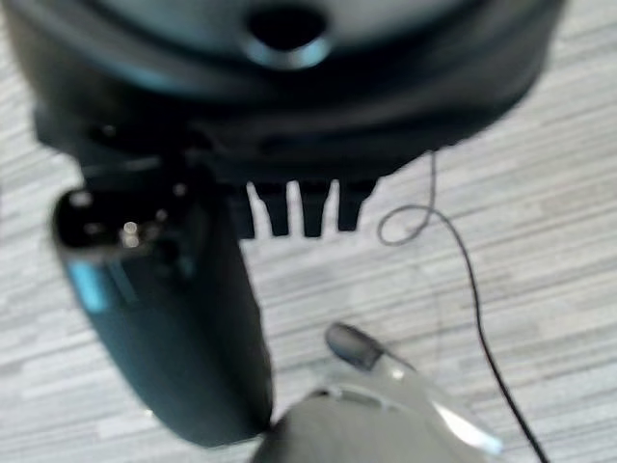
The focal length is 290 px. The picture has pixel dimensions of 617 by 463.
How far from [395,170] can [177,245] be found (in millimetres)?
58

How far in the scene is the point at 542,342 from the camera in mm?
596

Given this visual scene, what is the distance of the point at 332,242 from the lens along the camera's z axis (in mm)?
691

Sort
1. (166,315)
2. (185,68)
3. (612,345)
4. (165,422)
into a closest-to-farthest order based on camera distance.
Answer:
(185,68)
(166,315)
(165,422)
(612,345)

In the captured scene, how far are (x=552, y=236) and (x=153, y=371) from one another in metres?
0.777

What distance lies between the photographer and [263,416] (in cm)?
14.0

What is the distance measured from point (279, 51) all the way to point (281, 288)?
66.1 cm

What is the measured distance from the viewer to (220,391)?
0.363 ft

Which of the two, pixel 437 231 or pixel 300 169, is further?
pixel 437 231

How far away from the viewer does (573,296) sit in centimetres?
59.8

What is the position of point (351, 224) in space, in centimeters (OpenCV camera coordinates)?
(2.2, -0.9, 15.0)

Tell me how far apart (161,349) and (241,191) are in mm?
66

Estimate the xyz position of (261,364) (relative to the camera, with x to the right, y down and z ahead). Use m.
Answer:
(-0.020, 0.053, 0.127)

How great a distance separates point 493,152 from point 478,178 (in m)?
0.070

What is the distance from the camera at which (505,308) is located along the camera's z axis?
0.613 metres

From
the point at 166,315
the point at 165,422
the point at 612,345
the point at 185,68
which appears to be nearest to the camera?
the point at 185,68

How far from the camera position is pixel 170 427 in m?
0.118

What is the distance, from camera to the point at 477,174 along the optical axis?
25.94 inches

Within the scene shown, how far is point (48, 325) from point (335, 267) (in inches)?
30.71

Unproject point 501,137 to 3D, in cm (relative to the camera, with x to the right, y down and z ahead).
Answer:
(44.1, -23.6, 66.2)

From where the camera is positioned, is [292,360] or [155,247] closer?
[155,247]

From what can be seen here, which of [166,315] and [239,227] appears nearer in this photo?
[166,315]

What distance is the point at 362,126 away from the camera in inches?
2.39
